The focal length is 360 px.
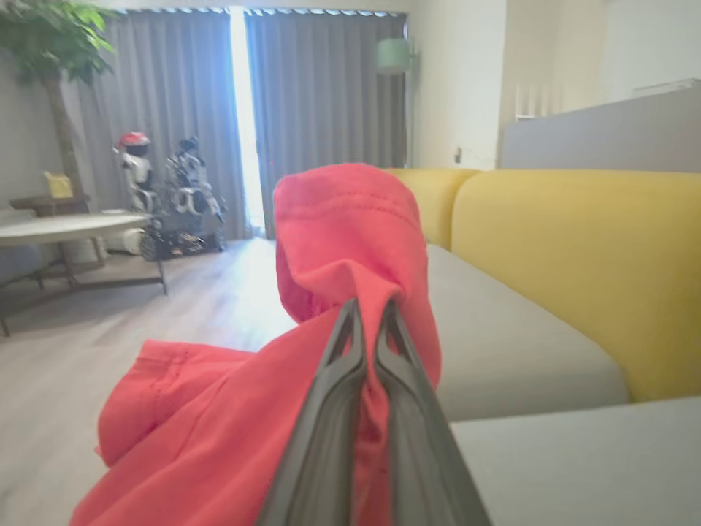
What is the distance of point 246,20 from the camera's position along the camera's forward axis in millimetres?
3405

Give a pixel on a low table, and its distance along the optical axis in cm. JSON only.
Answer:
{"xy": [53, 230], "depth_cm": 165.7}

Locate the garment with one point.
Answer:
(351, 226)

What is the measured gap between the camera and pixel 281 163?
3.707 m

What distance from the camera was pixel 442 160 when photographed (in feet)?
8.698

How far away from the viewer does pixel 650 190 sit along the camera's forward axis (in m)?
0.686

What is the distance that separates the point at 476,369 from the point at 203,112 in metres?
3.717

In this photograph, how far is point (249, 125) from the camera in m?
3.622

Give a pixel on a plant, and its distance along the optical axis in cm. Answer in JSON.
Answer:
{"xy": [46, 44], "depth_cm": 250.3}

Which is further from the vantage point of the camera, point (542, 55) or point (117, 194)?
point (117, 194)

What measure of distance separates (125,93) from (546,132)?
367.4 cm

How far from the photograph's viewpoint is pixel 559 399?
24.17 inches

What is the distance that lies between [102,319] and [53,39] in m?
2.135

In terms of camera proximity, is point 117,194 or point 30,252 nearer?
point 30,252

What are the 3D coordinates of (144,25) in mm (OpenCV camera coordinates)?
(-1871, -2169, 3324)

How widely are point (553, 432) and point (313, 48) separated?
388.9 centimetres

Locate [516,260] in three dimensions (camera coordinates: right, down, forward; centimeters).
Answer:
(52.7, -0.8, 110.7)

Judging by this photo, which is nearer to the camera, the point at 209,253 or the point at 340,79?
the point at 209,253

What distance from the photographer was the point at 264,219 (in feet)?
12.316

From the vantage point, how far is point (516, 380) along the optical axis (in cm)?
61.6
